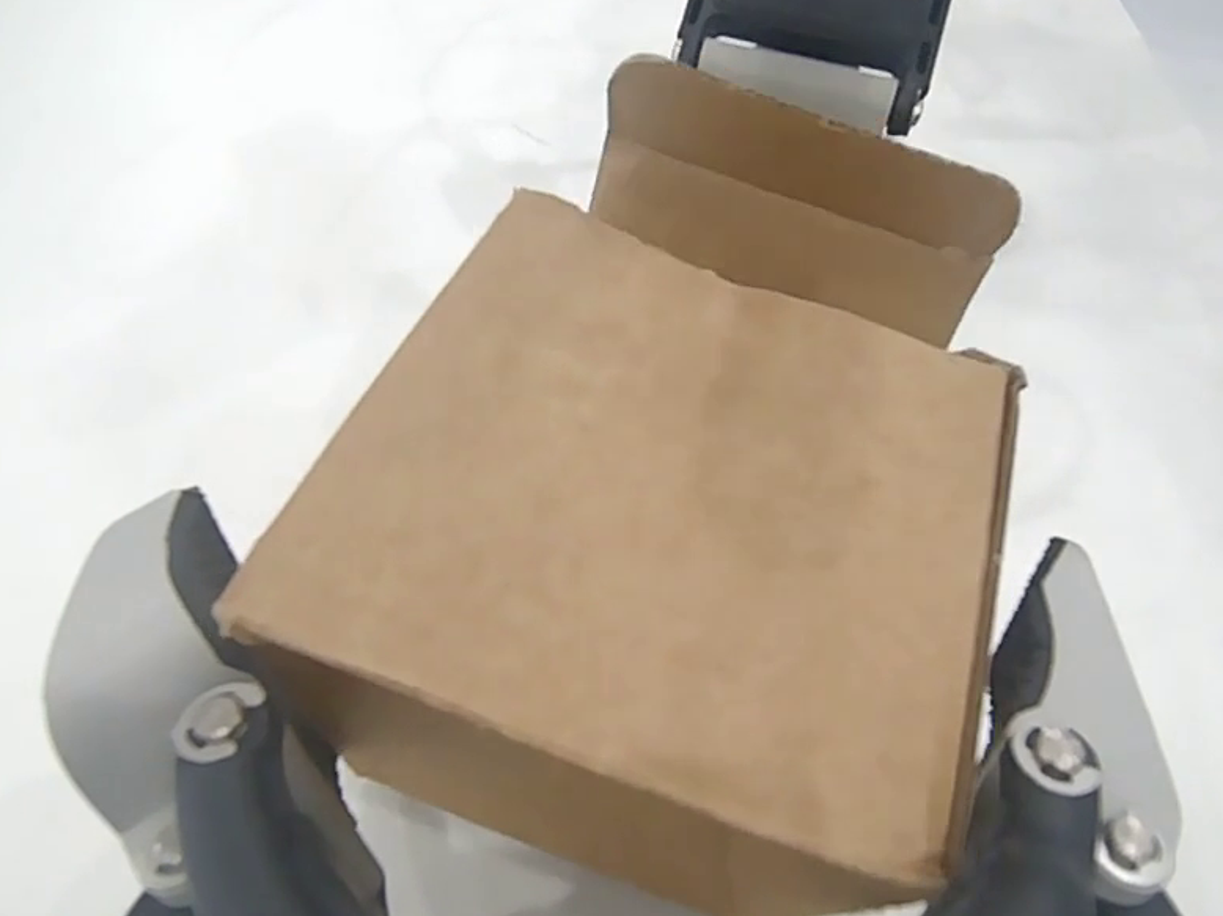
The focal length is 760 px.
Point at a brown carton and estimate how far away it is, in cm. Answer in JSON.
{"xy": [632, 575], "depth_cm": 8.9}
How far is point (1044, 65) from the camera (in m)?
0.363
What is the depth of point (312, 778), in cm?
8.3
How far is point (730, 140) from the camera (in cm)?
12.8
